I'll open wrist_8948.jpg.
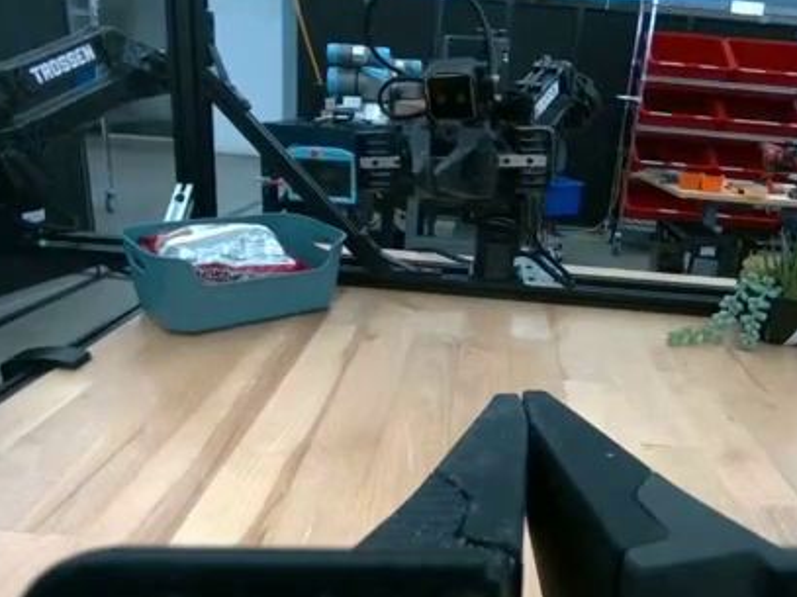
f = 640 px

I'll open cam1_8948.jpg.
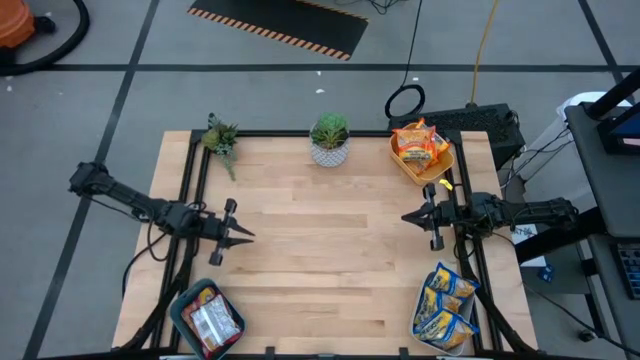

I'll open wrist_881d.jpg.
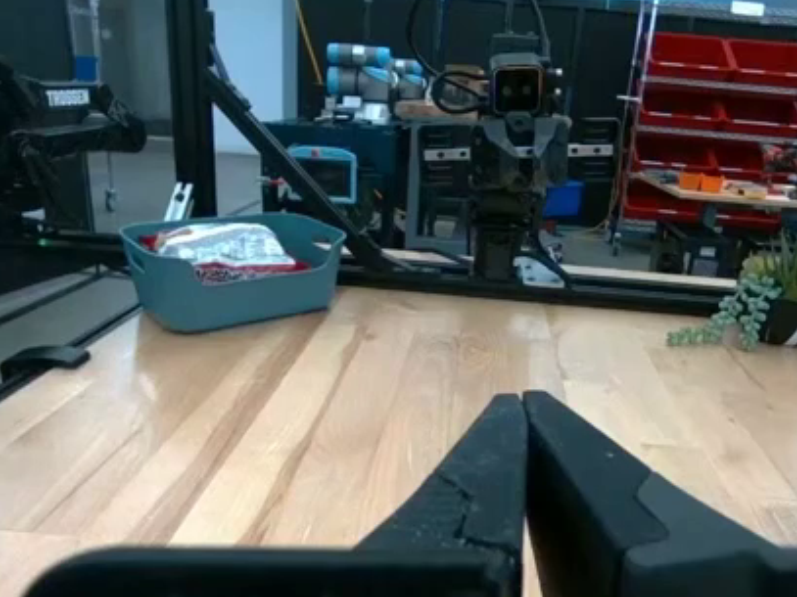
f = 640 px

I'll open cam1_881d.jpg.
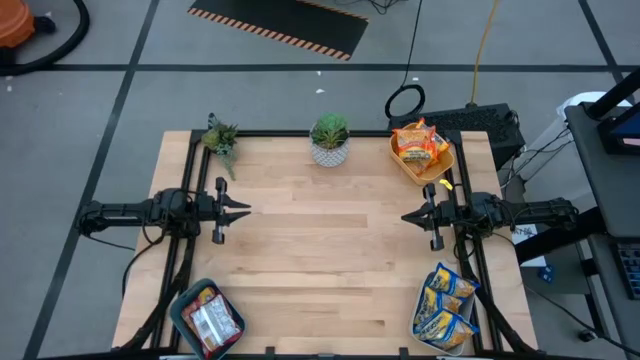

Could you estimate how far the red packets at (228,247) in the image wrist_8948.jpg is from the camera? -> 61.6 centimetres
